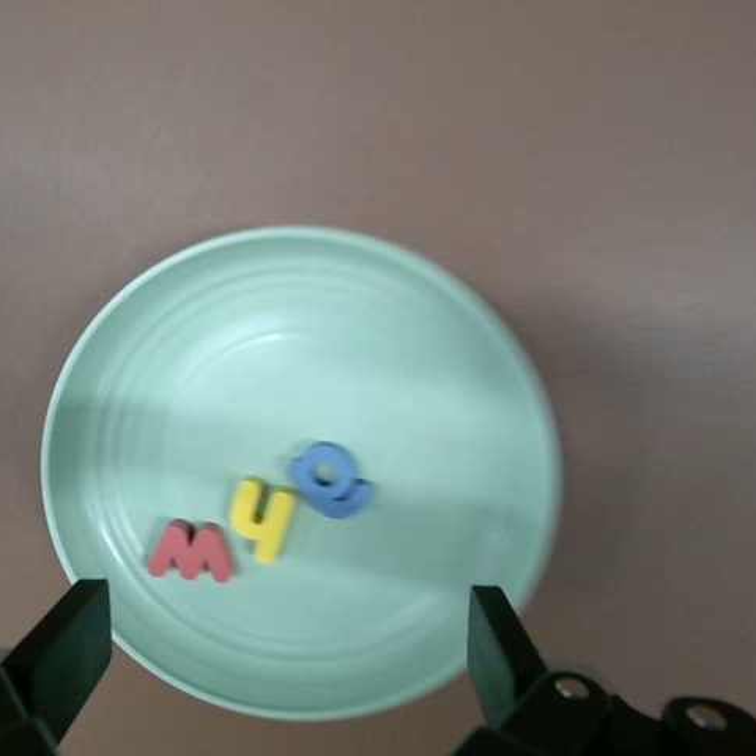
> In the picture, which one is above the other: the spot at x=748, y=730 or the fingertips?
the fingertips
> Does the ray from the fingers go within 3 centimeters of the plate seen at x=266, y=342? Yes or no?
no
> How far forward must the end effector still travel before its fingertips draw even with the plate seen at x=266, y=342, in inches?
3.6 inches
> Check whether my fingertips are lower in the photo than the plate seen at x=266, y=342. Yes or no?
yes
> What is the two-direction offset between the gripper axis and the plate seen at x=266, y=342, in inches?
0.6 inches to the left and 2.8 inches up
